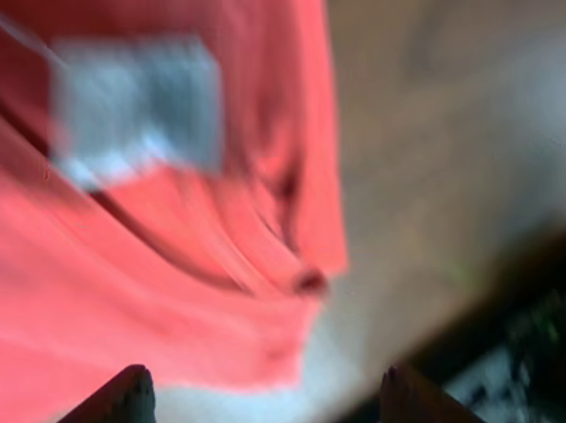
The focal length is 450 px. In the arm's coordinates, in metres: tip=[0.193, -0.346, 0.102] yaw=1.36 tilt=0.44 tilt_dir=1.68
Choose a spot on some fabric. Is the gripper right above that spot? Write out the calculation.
Fabric: pixel (63, 284)
Going straight down, the gripper lands at: (163, 231)
Offset right in the picture: about -0.042 m
Offset up in the picture: about -0.018 m
Picture right, in the arm's axes = (cos(yaw), sin(yaw)) = (cos(1.36), sin(1.36)) = (0.209, 0.978)
Picture up, in the arm's axes = (-sin(yaw), cos(yaw)) = (-0.978, 0.209)
Move = offset right * picture right + offset up * picture up = -0.042 * (0.209, 0.978) + (-0.018) * (-0.978, 0.209) = (0.009, -0.045) m
Goal = tip + move = (0.193, -0.346) + (0.009, -0.045) = (0.202, -0.391) m
Distance to move = sqrt(0.009^2 + (-0.045)^2) = 0.046 m
Lined up (within 0.02 m)? 0.046 >= 0.02, so no
